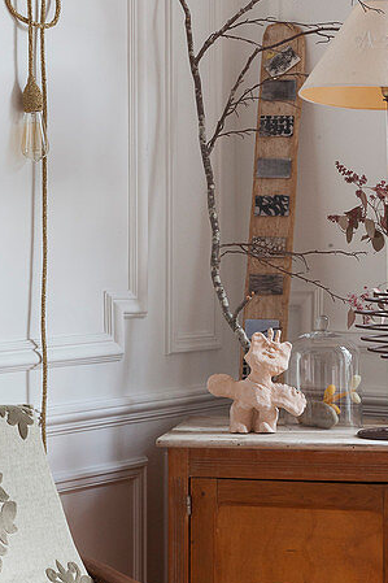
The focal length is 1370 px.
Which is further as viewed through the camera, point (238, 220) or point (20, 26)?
point (238, 220)

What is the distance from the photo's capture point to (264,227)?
3871mm

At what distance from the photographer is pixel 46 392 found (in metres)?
3.24

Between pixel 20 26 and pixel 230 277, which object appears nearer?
pixel 20 26

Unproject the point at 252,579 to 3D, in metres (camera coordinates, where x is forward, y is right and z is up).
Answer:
(3.26, 0.14, -0.68)

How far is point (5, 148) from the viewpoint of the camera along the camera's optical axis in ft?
10.4

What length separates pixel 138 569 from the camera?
3632mm

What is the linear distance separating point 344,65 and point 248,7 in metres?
0.57

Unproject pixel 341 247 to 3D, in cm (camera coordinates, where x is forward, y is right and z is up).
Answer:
(383, 41, 12)

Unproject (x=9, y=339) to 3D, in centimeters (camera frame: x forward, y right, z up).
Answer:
(319, -43, -11)

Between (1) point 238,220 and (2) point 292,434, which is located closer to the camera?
(2) point 292,434

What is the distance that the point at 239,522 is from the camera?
3.27 m

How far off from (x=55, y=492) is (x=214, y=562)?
0.52 m

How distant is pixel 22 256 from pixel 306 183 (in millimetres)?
1020

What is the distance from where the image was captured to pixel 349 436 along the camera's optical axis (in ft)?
10.8

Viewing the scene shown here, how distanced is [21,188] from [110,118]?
413mm

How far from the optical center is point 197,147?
3.88 m

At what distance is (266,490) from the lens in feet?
10.7

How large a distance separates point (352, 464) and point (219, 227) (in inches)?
39.7

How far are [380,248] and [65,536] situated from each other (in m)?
1.17

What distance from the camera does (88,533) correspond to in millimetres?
3465
